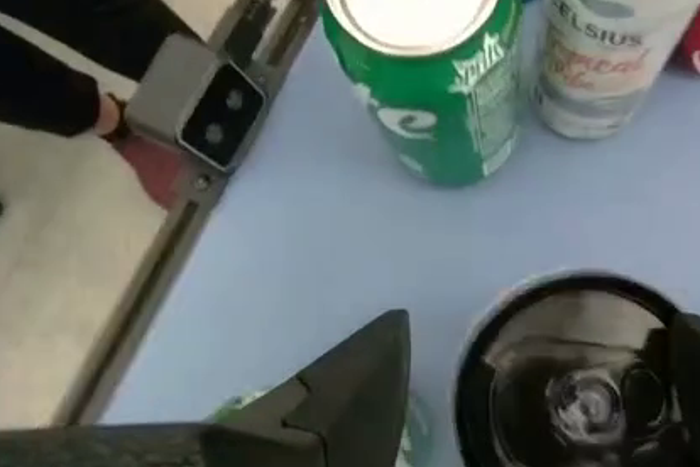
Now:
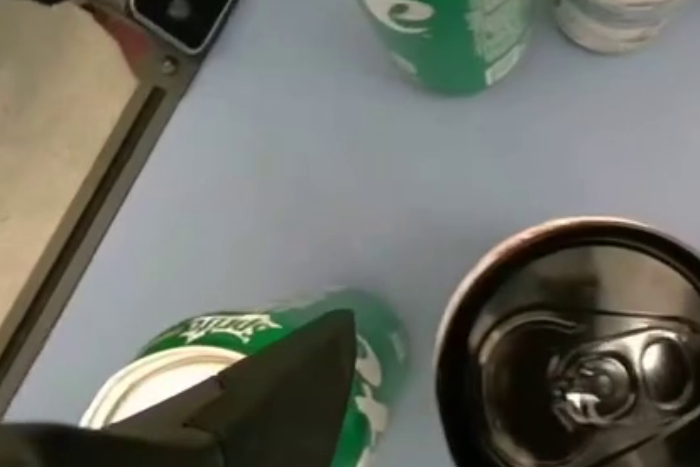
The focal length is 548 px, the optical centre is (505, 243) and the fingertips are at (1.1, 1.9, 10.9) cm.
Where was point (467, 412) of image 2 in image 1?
[479, 433]
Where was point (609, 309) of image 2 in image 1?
[595, 343]
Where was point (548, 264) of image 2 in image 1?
[543, 307]
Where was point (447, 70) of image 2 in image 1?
[449, 165]
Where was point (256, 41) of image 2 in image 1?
[279, 156]
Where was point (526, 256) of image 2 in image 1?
[524, 300]
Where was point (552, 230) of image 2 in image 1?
[545, 279]
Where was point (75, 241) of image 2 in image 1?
[126, 331]
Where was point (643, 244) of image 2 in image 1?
[619, 289]
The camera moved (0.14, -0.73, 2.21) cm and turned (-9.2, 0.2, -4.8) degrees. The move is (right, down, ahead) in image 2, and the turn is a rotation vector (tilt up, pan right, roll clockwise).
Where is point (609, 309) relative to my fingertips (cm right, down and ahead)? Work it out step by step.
Same point in image 1: (595, 343)
Lens distortion: small
Without the rotation = (595, 343) rotated by (9.2, -0.2, 4.8) degrees = (587, 261)
Parallax in y = 261 - 309 = -48 px
Pixels from centre = 261 - 243 = 18 px
Depth = (focal length * move down - pixels from centre * move ahead) / parallax = (548 * (-0.73) - 18 * 2.21) / (-48) = (-400.04 - 39.78) / (-48) = -439.82 / (-48) = 9.2 cm
Right of the camera = (x - centre x) * depth / focal length = (609 - 505) * 9.2 / 548 = 1.7 cm
Down from the camera = (y - centre y) * depth / focal length = (309 - 243) * 9.2 / 548 = 1.1 cm
From the fingertips = (right, down, depth) - fingertips = (1.7, 1.1, 9.2) - (1.1, 1.9, 10.9) = (0.6, -0.8, -1.7) cm
Would closing now pinch that exact spot? maybe
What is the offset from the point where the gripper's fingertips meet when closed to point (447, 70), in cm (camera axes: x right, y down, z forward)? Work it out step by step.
Same point in image 1: (449, 165)
Lens distortion: small
Without the rotation = (449, 165) rotated by (9.2, -0.2, 4.8) degrees = (456, 68)
Parallax in x = 456 - 447 = 9 px, too small to triangulate
Depth by eye ~ 20.4 cm
Right of the camera = (x - centre x) * depth / focal length = (447 - 505) * 20.4 / 548 = -2.2 cm
Down from the camera = (y - centre y) * depth / focal length = (70 - 243) * 20.4 / 548 = -6.4 cm
From the fingertips = (right, down, depth) - fingertips = (-2.2, -6.4, 20.4) - (1.1, 1.9, 10.9) = (-3.3, -8.3, 9.5) cm
Would closing now pinch that exact spot? no
